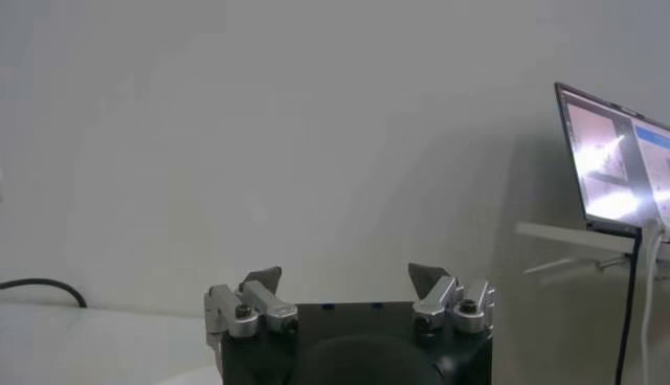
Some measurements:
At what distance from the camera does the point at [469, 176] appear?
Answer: about 62.0 cm
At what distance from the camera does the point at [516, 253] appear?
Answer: about 65.1 cm
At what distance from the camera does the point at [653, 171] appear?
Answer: about 62.2 cm
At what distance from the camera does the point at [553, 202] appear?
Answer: about 67.1 cm
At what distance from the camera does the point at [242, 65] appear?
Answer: about 50.4 cm
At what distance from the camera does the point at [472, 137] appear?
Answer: about 62.0 cm
